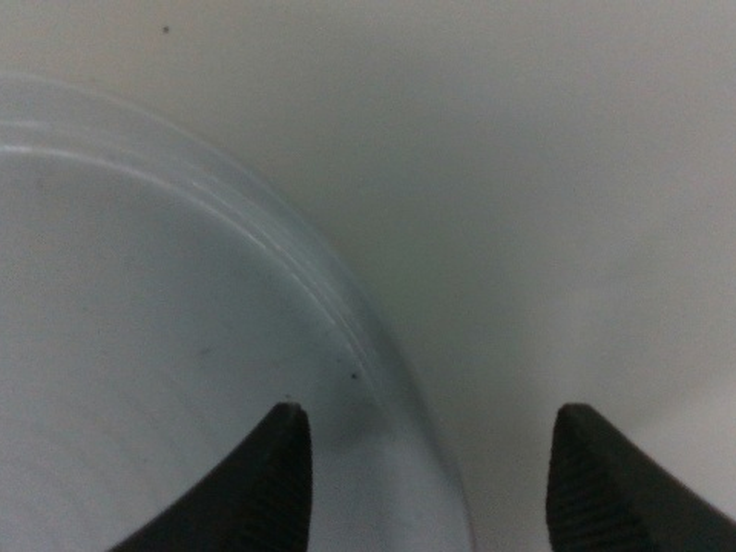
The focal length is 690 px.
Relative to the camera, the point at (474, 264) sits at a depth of 6in.
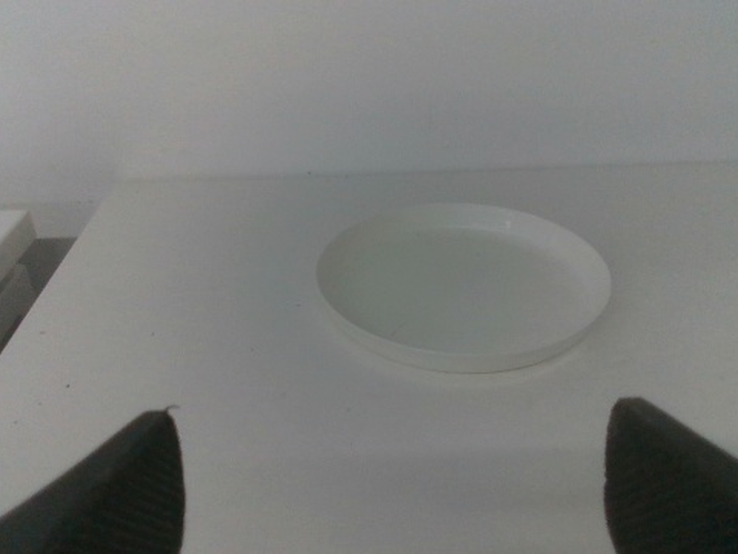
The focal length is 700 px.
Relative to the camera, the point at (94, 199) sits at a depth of 25in.
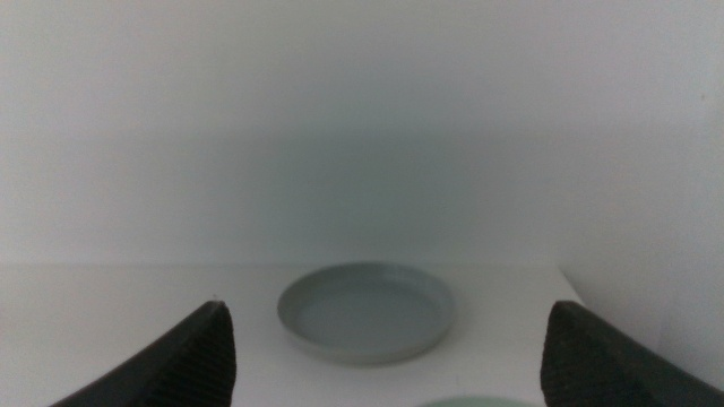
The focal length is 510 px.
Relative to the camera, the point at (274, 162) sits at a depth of 25in.
